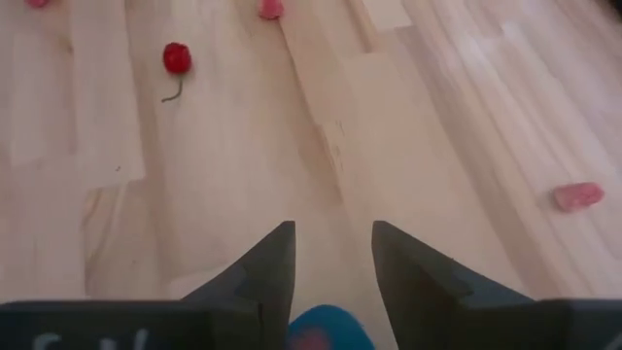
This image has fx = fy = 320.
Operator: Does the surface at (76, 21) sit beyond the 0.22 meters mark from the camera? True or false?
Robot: True
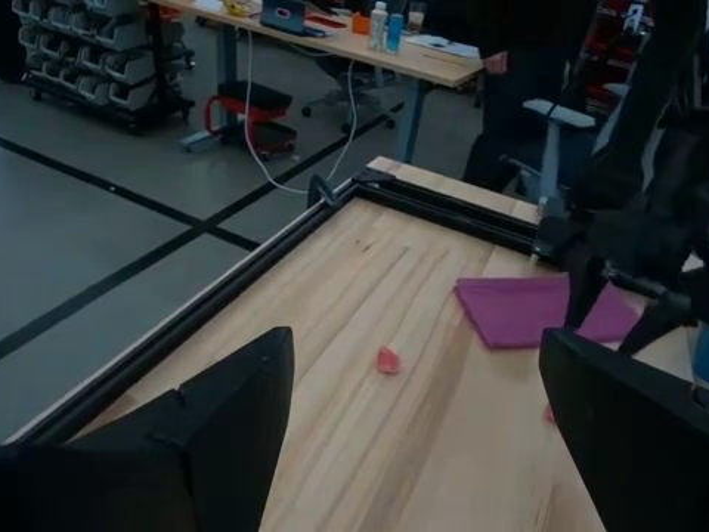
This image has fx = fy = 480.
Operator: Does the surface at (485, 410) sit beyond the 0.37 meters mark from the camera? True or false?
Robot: True
